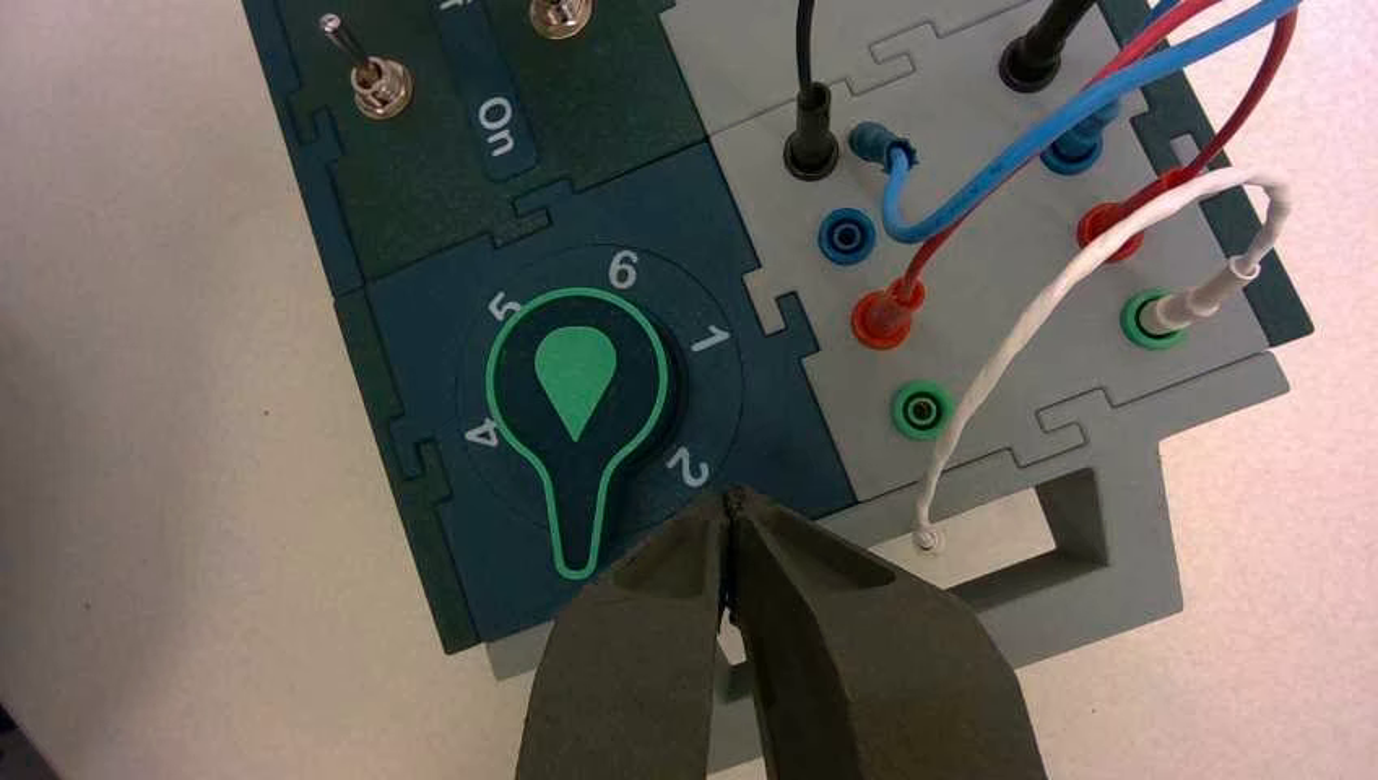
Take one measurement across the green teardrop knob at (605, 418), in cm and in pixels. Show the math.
True size ≈ 3.5 cm
Opposite edges: (521, 454), (668, 393)
Size in pixels = √((668 - 521)² + (454 - 393)²) = 159 px
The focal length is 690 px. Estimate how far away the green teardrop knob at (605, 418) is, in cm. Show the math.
Depth = focal length × true size / size in pixels = 690 × 3.5 / 159 = 15.2 cm
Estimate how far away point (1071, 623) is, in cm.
15.5
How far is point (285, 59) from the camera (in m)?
0.194
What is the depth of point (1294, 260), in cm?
23.5
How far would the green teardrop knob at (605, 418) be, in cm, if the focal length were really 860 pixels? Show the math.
Depth = focal length × true size / size in pixels = 860 × 3.5 / 159 = 18.9 cm
